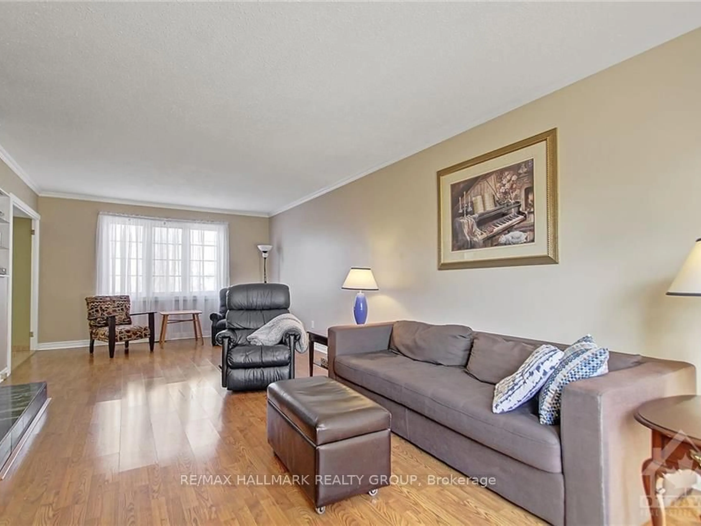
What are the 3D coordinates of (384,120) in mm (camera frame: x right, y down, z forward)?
(281, -1208, 3143)

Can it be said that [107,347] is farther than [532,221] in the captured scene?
Yes

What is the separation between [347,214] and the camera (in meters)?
4.95

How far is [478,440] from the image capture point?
1939 mm

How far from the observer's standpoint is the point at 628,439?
5.27ft

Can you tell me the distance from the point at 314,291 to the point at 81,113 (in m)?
3.67

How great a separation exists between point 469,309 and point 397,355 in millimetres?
735

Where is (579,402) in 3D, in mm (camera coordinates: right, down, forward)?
(946, 577, 1566)

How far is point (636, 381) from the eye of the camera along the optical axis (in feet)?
5.46

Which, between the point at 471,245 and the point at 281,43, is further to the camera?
the point at 471,245

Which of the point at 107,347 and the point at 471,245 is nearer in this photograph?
the point at 471,245

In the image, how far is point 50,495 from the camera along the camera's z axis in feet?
5.97

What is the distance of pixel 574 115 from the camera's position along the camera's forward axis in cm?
251

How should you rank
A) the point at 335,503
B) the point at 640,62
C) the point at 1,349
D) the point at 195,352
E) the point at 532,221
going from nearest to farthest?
the point at 335,503
the point at 640,62
the point at 532,221
the point at 1,349
the point at 195,352

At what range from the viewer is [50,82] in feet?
7.95

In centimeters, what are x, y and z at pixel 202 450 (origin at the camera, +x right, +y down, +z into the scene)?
(-96, 120, 234)

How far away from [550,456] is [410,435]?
959mm

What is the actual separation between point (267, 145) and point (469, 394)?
2.89 meters

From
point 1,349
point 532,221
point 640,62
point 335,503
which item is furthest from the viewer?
point 1,349

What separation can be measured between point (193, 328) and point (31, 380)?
2.89 metres

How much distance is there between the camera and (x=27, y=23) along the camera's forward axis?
1867mm

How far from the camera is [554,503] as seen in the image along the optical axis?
65.0 inches

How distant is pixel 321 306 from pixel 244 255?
261cm
